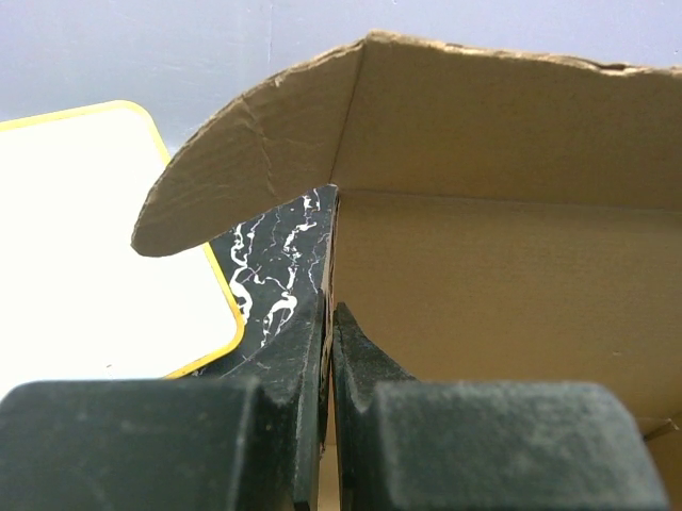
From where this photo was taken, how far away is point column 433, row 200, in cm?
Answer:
Roughly 14 centimetres.
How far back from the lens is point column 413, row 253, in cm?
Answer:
Around 16 centimetres.
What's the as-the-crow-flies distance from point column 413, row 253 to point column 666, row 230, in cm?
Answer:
approx 9 centimetres
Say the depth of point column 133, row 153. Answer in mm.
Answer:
Roughly 315 millimetres from the viewpoint.
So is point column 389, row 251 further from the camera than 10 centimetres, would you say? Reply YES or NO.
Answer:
YES
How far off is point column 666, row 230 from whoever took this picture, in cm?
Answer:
It's 15 centimetres away.
